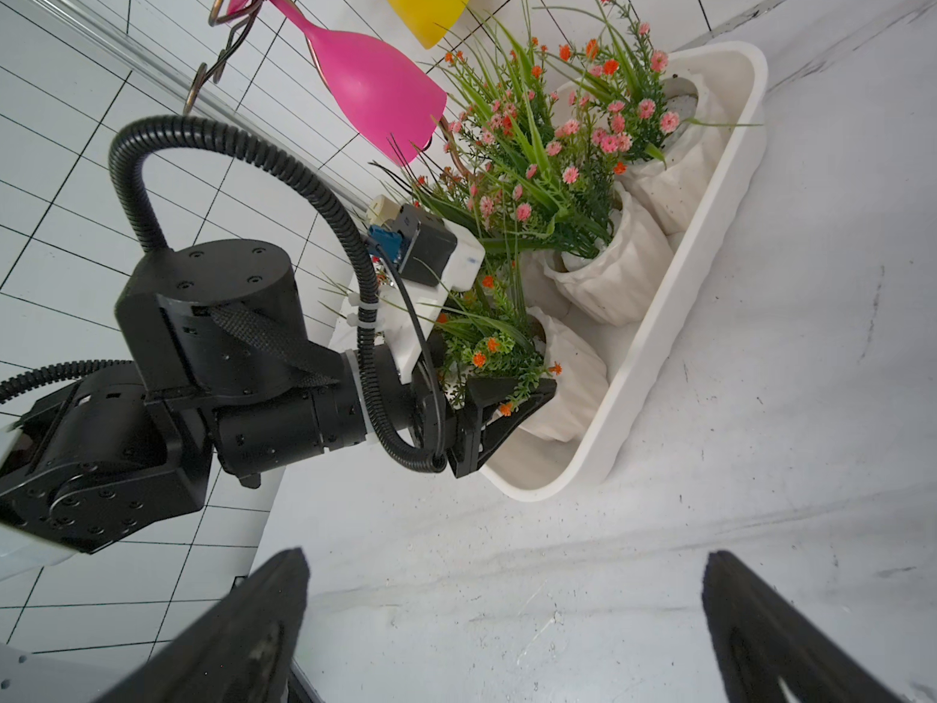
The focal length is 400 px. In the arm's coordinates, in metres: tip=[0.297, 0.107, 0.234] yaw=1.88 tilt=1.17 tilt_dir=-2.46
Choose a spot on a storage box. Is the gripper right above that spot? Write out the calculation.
Storage box: at (659, 356)
Going straight down, the gripper lands at: (747, 601)
Offset right in the image ≈ -0.009 m
Offset up in the image ≈ 0.143 m
Image right, in the arm's axes = (cos(yaw), sin(yaw)) = (cos(1.88), sin(1.88)) = (-0.304, 0.953)
Image up, in the arm's axes = (-sin(yaw), cos(yaw)) = (-0.953, -0.304)
Move = offset right × image right + offset up × image up = -0.009 × (-0.304, 0.953) + 0.143 × (-0.953, -0.304) = (-0.134, -0.052) m
New position = tip + move = (0.297, 0.107) + (-0.134, -0.052) = (0.163, 0.055) m
Length of the move = √((-0.134)² + (-0.052)²) = 0.144 m
Lined up (within 0.02 m)? 0.144 ≥ 0.02, so no
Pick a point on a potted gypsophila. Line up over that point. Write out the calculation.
Potted gypsophila: at (574, 388)
Going straight down, the gripper lands at: (747, 601)
Offset right in the image ≈ -0.075 m
Offset up in the image ≈ 0.133 m
Image right, in the arm's axes = (cos(yaw), sin(yaw)) = (cos(1.88), sin(1.88)) = (-0.304, 0.953)
Image up, in the arm's axes = (-sin(yaw), cos(yaw)) = (-0.953, -0.304)
Move = offset right × image right + offset up × image up = -0.075 × (-0.304, 0.953) + 0.133 × (-0.953, -0.304) = (-0.104, -0.112) m
New position = tip + move = (0.297, 0.107) + (-0.104, -0.112) = (0.193, -0.005) m
Length of the move = √((-0.104)² + (-0.112)²) = 0.153 m
Lined up before moving (within 0.02 m)? 0.153 ≥ 0.02, so no
